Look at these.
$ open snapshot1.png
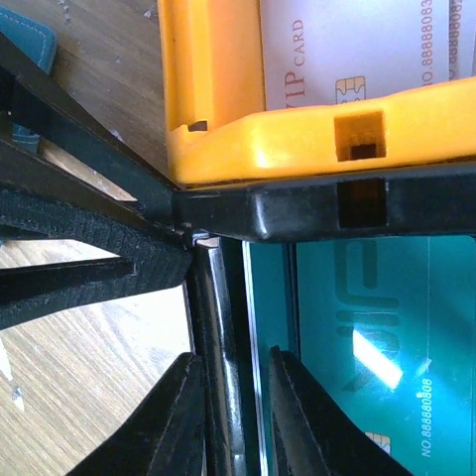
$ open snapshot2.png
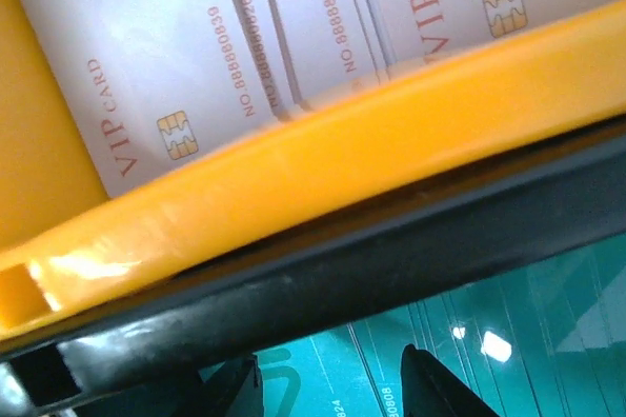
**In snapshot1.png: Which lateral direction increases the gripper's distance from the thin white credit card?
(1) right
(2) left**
2

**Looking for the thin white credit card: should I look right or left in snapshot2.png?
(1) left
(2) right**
1

